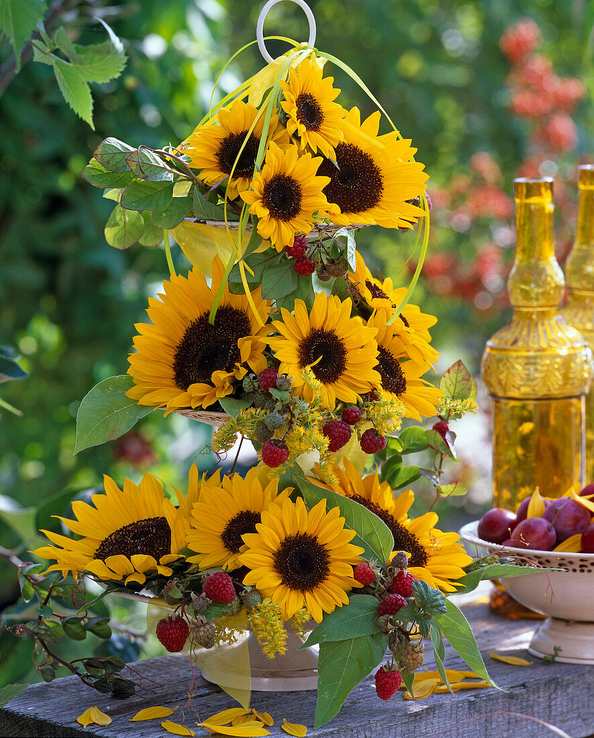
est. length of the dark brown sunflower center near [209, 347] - 6.9 cm
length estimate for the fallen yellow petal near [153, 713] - 3.4 cm
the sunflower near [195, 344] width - 11.5 cm
